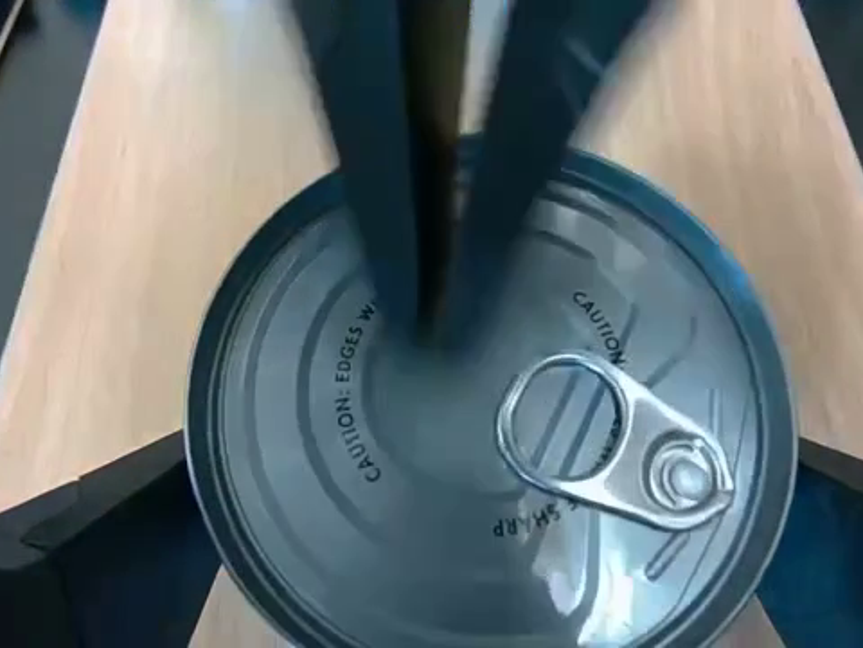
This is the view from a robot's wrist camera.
What's the lateral misalignment of the silver-lidded tin at pixel (391, 540) relative to the jaws?
left by 1.4 cm
Could you estimate how far the silver pull-tab lid at pixel (662, 483) is from the fingertips of the gripper?
3.8 cm
Depth estimate for the silver-lidded tin at pixel (391, 540), please.
7.9 cm
